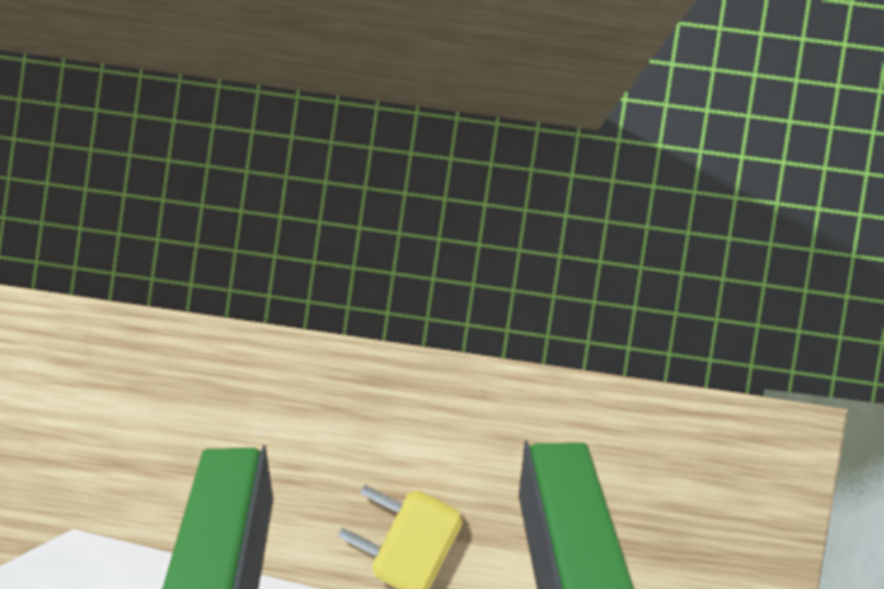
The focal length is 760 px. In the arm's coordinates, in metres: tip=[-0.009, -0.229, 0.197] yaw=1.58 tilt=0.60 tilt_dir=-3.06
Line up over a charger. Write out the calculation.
Charger: pixel (410, 539)
Where the gripper would land, going straight down: (411, 417)
Gap right in the picture ~ 0.000 m
Gap up in the picture ~ -0.045 m
Picture right, in the arm's axes = (cos(yaw), sin(yaw)) = (cos(1.58), sin(1.58)) = (-0.009, 1.000)
Picture up, in the arm's axes = (-sin(yaw), cos(yaw)) = (-1.000, -0.009)
Move = gap right * picture right + gap up * picture up = 0.000 * (-0.009, 1.000) + (-0.045) * (-1.000, -0.009) = (0.045, 0.000) m
New position = tip + move = (-0.009, -0.229) + (0.045, 0.000) = (0.036, -0.229) m
Distance to move = sqrt(0.045**2 + 0.000**2) = 0.045 m
Already lined up (within 0.02 m)? 0.045 >= 0.02, so no
